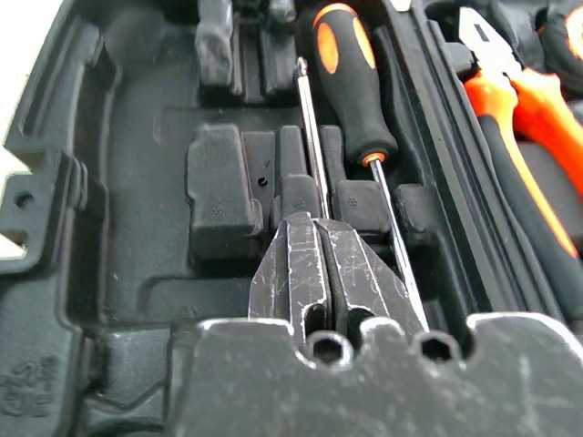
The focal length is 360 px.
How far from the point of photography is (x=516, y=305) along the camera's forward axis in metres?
0.10

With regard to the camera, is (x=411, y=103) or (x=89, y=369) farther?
(x=411, y=103)

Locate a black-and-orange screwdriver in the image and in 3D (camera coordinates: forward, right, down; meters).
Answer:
[351,82], at (0.143, 0.025, -0.054)

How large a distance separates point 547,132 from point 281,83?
10.9 cm

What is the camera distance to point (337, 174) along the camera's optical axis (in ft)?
0.42

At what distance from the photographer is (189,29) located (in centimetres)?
16.8

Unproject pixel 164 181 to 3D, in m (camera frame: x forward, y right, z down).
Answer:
(0.133, -0.045, -0.013)

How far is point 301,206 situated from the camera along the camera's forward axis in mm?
115

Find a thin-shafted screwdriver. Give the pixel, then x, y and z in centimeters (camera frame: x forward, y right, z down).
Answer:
(309,137), at (13.2, 0.8, -3.0)

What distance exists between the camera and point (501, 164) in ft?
0.42

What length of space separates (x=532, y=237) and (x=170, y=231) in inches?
4.72

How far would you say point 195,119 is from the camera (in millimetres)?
147

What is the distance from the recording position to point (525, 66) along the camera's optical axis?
0.16m

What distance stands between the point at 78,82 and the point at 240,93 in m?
0.06

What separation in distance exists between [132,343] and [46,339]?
2.1 cm

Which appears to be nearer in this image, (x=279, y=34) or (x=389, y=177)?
(x=389, y=177)

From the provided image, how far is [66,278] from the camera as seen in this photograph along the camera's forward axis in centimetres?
9.8

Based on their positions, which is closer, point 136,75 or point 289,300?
point 289,300

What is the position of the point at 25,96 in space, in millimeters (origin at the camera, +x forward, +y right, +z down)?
(118, -86, -40)
